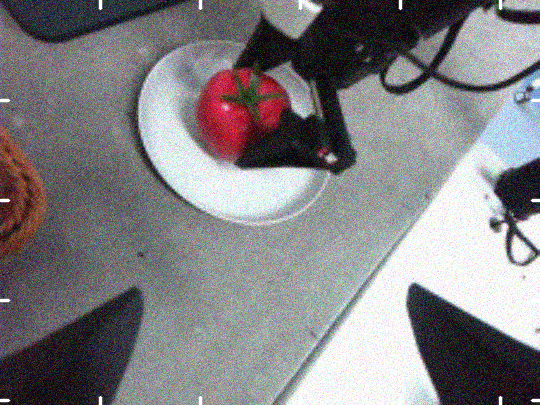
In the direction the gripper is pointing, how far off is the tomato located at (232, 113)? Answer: about 20.1 cm
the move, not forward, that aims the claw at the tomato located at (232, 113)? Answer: left: 3.5 cm; up: 3.1 cm
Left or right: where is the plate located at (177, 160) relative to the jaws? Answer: left
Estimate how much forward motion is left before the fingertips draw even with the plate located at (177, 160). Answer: about 21.4 cm
